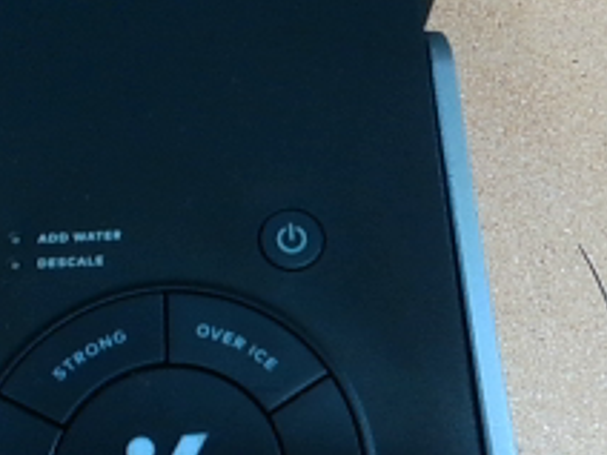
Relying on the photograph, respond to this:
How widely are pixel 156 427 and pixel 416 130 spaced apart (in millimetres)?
76

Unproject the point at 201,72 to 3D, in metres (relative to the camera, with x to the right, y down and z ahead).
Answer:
(-0.020, -0.031, 0.175)

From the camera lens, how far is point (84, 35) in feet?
0.579

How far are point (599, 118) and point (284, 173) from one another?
407mm

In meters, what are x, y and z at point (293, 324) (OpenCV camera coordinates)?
(-0.002, 0.017, 0.156)

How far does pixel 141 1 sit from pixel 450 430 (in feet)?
0.341

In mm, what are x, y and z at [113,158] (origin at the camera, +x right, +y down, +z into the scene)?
(-36, -13, 167)

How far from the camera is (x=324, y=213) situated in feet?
0.543

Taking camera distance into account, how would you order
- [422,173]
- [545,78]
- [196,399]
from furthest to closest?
[545,78], [422,173], [196,399]

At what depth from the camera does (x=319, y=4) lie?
183 millimetres

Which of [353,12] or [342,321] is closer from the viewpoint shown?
[342,321]

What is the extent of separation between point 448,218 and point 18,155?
0.268ft

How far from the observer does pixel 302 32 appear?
18.0 cm

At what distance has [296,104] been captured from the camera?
0.571 feet

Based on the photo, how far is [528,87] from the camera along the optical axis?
534 mm

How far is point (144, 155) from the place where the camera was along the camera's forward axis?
0.168 metres

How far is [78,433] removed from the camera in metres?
0.146

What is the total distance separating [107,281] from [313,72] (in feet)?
0.192

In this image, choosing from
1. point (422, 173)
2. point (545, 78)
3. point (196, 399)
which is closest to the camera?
point (196, 399)

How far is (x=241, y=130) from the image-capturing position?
0.561 feet

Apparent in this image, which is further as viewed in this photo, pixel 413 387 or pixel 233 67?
pixel 233 67
